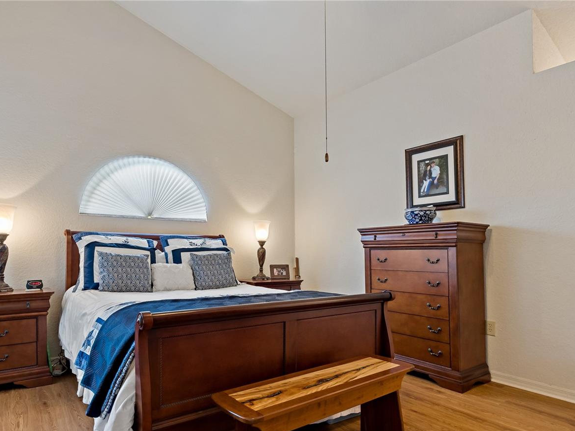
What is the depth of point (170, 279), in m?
2.994
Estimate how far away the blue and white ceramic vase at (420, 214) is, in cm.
293.0
